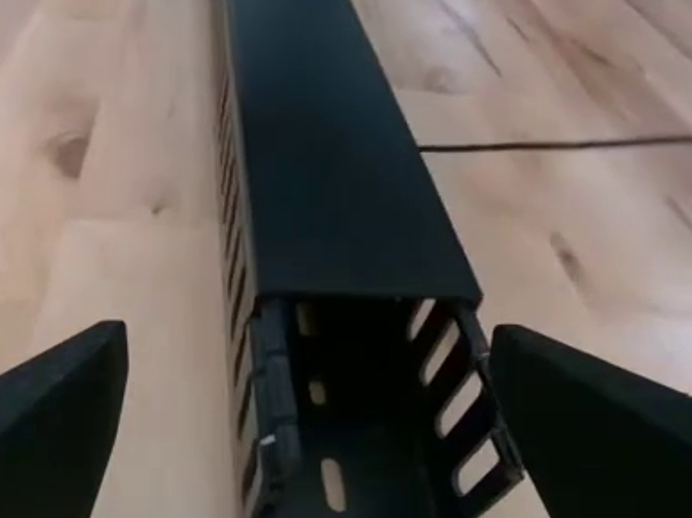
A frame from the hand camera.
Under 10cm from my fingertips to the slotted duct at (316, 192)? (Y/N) Y
